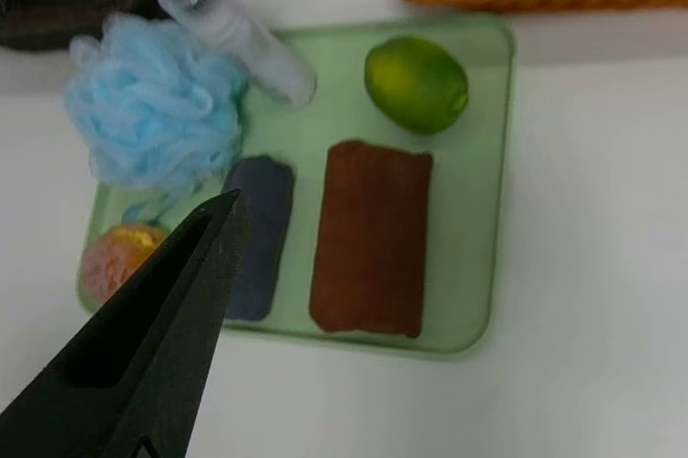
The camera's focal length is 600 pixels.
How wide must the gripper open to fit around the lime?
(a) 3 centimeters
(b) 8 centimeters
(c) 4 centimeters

b

